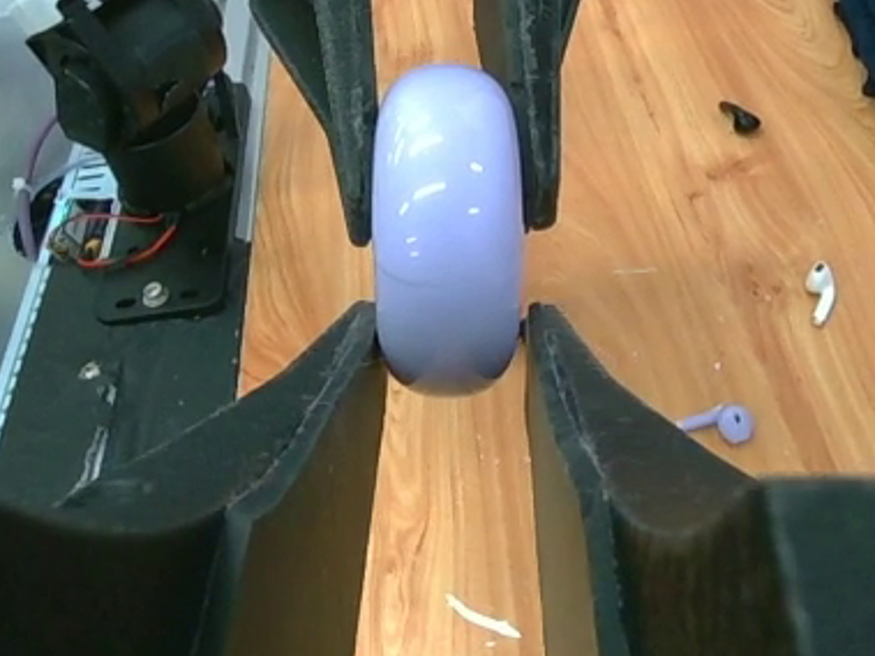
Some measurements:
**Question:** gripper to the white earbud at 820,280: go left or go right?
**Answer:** right

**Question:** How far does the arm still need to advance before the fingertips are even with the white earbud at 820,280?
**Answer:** around 18.4 cm

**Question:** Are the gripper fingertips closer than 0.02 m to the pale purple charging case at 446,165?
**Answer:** nope

